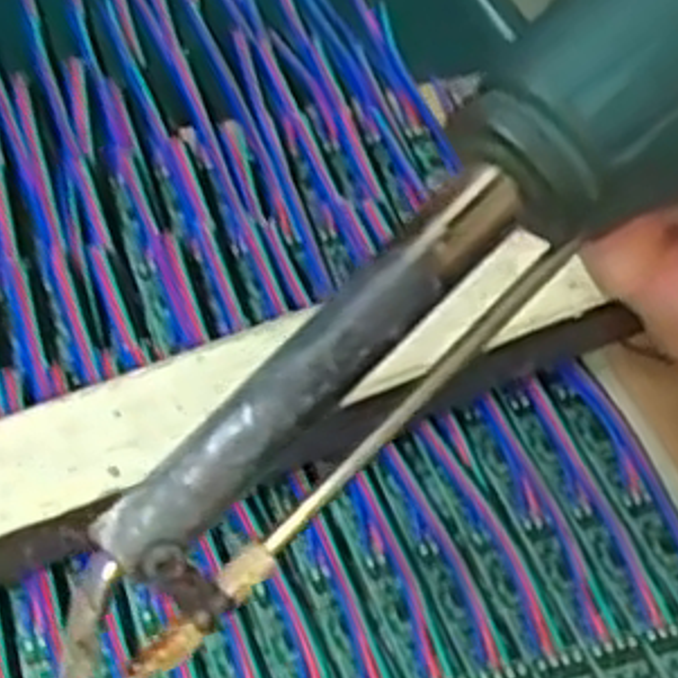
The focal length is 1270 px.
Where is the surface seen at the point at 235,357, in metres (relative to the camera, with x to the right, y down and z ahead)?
(-0.022, 0.004, 0.270)

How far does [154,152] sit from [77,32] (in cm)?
4.2

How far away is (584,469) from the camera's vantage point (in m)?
0.289

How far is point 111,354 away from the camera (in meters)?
0.290

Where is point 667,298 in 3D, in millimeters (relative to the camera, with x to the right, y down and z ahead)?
(56, -6, 226)

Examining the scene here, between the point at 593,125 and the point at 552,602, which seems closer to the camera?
the point at 593,125

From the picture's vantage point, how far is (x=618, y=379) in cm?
29.9

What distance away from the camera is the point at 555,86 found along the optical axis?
193 mm

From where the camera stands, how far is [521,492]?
11.11 inches

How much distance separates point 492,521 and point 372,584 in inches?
1.26

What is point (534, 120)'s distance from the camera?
0.634ft

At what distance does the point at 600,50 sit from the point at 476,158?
0.075 ft

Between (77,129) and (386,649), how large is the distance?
169 millimetres

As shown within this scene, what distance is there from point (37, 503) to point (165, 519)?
0.064 metres

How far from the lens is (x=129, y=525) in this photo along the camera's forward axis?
7.33 inches

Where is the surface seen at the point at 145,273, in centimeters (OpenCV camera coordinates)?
(-4.9, -1.6, 32.3)

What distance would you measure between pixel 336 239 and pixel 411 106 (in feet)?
0.190

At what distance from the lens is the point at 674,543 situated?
0.275 metres

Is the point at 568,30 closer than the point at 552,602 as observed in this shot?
Yes

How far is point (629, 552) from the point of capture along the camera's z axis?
0.273m
